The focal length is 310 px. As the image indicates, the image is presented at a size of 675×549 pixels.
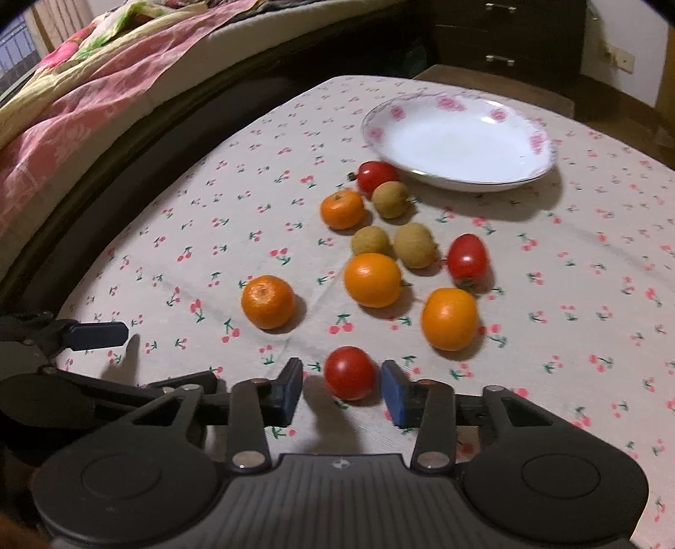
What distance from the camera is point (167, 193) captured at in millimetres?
317

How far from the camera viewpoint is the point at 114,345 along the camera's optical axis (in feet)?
0.632

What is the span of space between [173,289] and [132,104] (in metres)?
0.234

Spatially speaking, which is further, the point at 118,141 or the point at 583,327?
the point at 118,141

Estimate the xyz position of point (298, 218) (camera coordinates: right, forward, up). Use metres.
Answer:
(-0.035, 0.256, 0.063)

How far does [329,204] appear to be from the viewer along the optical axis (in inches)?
9.09

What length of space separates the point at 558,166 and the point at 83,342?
0.450 metres

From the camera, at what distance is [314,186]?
27.7 cm

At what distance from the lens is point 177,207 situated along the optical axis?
0.297 metres

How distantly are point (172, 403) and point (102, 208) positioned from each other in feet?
1.063

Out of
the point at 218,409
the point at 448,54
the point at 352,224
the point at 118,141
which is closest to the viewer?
the point at 218,409

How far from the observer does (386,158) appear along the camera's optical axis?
0.225 metres

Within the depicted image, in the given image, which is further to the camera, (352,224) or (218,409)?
(352,224)

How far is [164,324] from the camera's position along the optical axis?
21.9 cm

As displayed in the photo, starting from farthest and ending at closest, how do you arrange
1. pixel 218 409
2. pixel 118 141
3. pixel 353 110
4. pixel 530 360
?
pixel 353 110
pixel 118 141
pixel 530 360
pixel 218 409

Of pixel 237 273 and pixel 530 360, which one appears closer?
pixel 530 360

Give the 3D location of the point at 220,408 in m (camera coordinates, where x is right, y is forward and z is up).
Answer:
(-0.037, 0.087, -0.035)

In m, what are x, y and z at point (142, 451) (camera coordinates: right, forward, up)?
(-0.042, 0.051, -0.033)

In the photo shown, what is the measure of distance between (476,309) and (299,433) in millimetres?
119

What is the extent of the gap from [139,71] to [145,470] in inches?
16.06

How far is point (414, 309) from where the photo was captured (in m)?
0.193

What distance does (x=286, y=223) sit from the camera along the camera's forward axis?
0.255 meters

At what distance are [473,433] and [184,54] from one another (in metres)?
0.477
